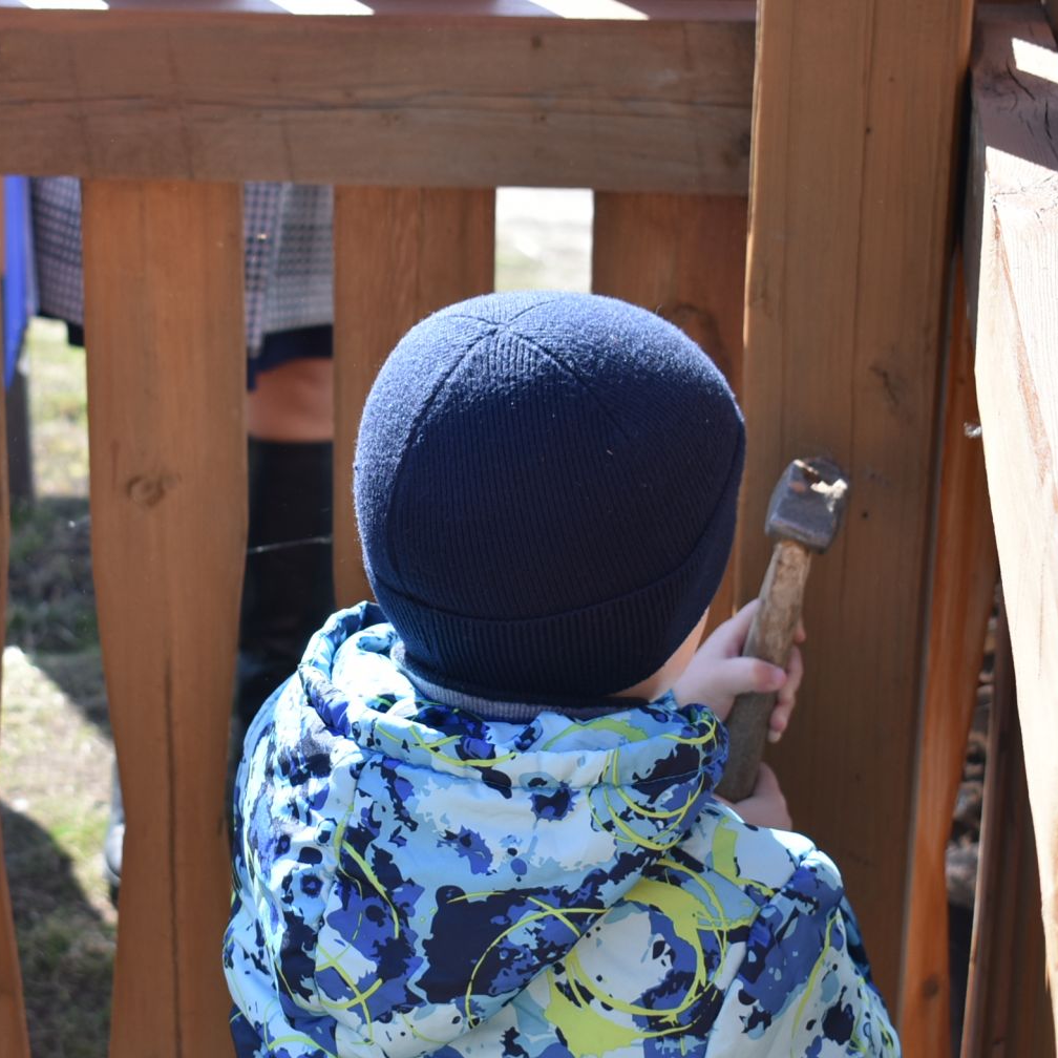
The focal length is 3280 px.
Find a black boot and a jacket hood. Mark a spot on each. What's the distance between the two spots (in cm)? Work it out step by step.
Black boot: pixel (282, 565), depth: about 272.6 cm
Jacket hood: pixel (462, 831), depth: about 157.0 cm
Difference in the image plane: about 17.6 cm
Depth difference = 272.6 - 157.0 = 115.6 cm
Total distance = sqrt(difference in the image plane^2 + depth difference^2) = sqrt(17.6^2 + 115.6^2) = 116.9 cm
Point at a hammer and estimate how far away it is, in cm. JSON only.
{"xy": [780, 599], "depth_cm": 172.8}
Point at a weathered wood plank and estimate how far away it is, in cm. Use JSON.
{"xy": [173, 714], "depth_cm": 194.3}
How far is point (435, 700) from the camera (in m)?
1.600
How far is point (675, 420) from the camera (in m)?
1.552
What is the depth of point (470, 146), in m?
1.788
